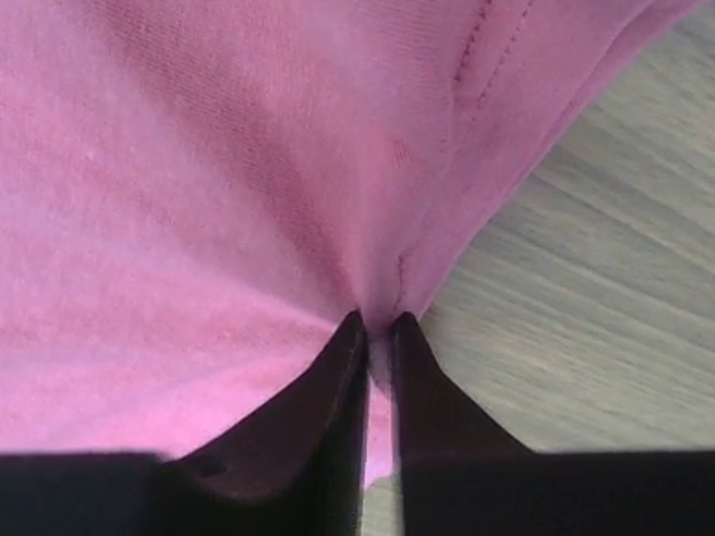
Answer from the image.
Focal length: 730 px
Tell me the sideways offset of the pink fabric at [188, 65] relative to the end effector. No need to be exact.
left by 3 cm
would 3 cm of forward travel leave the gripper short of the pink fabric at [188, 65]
no
